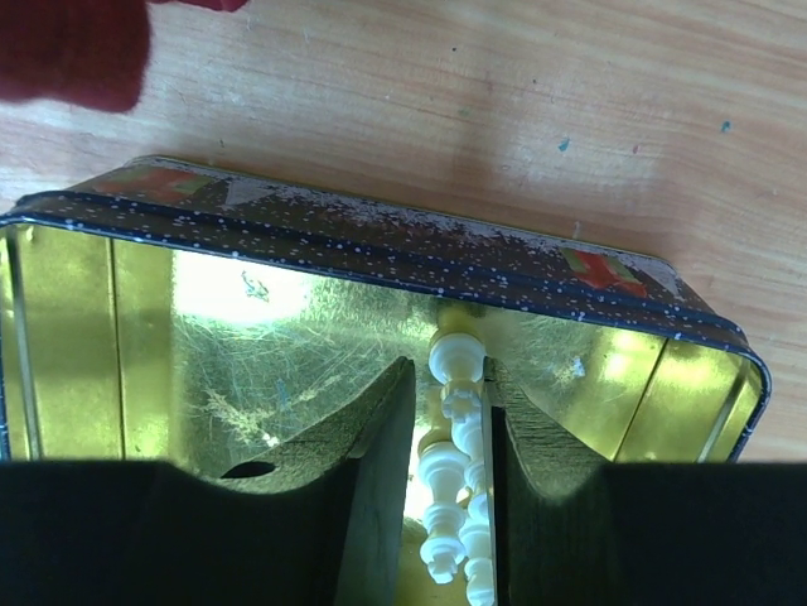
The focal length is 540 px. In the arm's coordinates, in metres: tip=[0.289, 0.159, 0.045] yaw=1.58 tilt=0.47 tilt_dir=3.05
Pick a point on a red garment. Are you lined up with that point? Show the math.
Red garment: pixel (27, 49)
Where the gripper would land: (447, 345)
Offset right in the picture ≈ -0.104 m
Offset up in the picture ≈ 0.081 m
Picture right, in the arm's axes = (cos(yaw), sin(yaw)) = (cos(1.58), sin(1.58)) = (-0.009, 1.000)
Picture up, in the arm's axes = (-sin(yaw), cos(yaw)) = (-1.000, -0.009)
Move = offset right * picture right + offset up * picture up = -0.104 * (-0.009, 1.000) + 0.081 * (-1.000, -0.009) = (-0.080, -0.105) m
Goal = tip + move = (0.289, 0.159) + (-0.080, -0.105) = (0.209, 0.054) m
Distance to move = sqrt((-0.080)^2 + (-0.105)^2) = 0.132 m
Lined up (within 0.02 m)? 0.132 >= 0.02, so no
